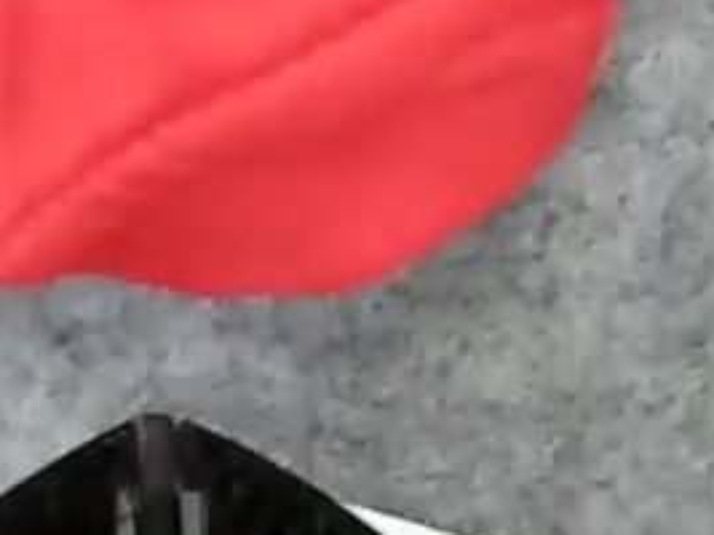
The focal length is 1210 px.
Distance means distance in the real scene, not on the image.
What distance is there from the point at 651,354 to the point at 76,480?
59 millimetres

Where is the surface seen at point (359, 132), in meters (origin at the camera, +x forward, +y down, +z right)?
(0.085, -0.009, 0.000)

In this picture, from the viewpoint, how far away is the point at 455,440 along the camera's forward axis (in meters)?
0.124

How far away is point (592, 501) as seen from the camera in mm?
127

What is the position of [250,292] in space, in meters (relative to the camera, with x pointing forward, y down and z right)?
(0.104, 0.002, -0.009)

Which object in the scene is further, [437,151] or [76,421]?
[76,421]

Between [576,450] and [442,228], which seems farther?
[576,450]

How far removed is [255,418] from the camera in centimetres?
12.1

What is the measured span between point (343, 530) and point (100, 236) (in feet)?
0.120

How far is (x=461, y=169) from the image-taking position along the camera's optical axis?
90 mm

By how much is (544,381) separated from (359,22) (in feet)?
0.192

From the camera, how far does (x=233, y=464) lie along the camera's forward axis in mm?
118

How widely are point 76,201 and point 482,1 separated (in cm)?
3.3

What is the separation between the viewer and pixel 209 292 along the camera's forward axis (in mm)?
107

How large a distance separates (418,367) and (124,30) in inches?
2.24

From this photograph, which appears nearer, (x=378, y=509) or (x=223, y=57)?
(x=223, y=57)

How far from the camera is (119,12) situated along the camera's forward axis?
7.5cm

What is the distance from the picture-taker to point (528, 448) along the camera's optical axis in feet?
0.412

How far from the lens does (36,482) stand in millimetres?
115

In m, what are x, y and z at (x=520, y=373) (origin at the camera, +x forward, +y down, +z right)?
(0.124, 0.011, 0.016)

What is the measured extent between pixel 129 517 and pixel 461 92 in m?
0.054
